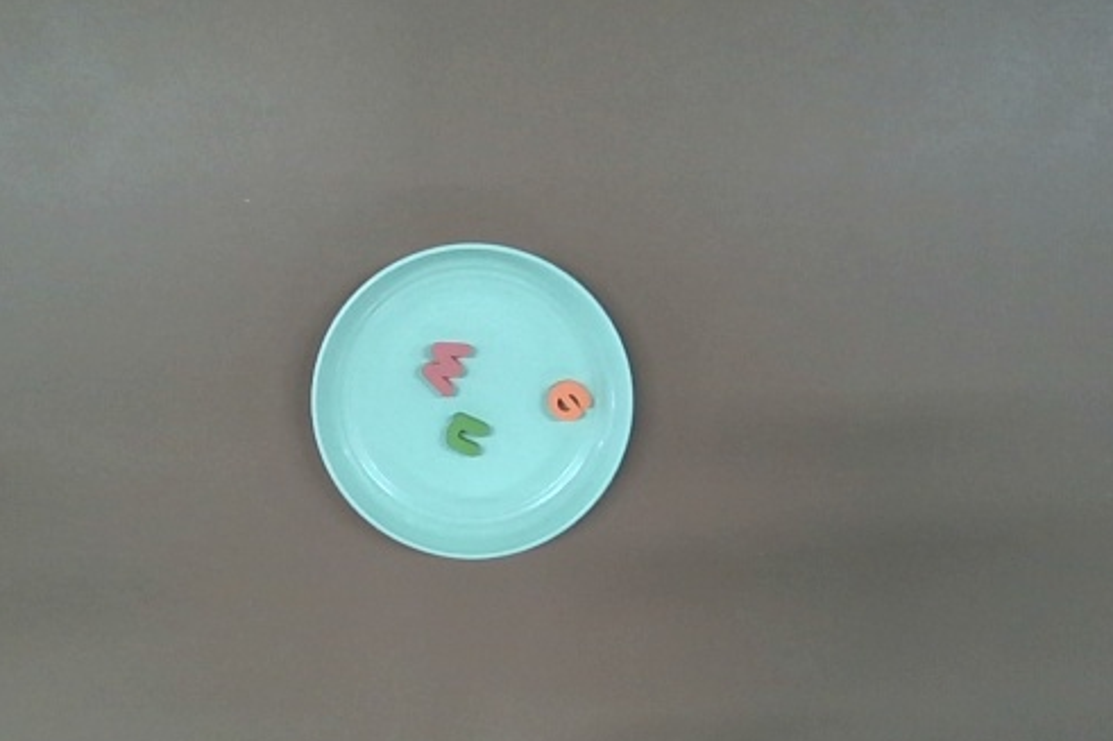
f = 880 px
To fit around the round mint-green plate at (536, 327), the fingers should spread 0.198 meters.
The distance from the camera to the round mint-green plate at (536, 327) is 0.549 meters.
